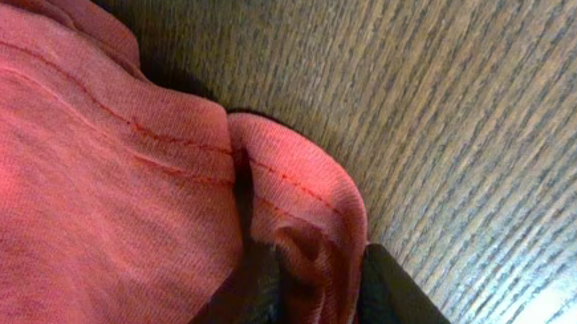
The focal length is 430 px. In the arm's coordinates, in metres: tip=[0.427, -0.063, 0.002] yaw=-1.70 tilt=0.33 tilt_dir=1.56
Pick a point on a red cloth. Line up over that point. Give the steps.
Red cloth: at (92, 156)
Where the gripper would land: (316, 264)
Gap right in the image ≈ -0.055 m
Gap up in the image ≈ 0.018 m
Image right, in the arm's axes = (cos(yaw), sin(yaw)) = (cos(-1.70), sin(-1.70)) = (-0.129, -0.992)
Image up, in the arm's axes = (-sin(yaw), cos(yaw)) = (0.992, -0.129)
Move = gap right × image right + gap up × image up = -0.055 × (-0.129, -0.992) + 0.018 × (0.992, -0.129) = (0.025, 0.052) m
Target = tip + move = (0.427, -0.063) + (0.025, 0.052) = (0.452, -0.011) m
Length of the move = √(0.025² + 0.052²) = 0.058 m
Lined up before moving (within 0.02 m)? 0.058 ≥ 0.02, so no
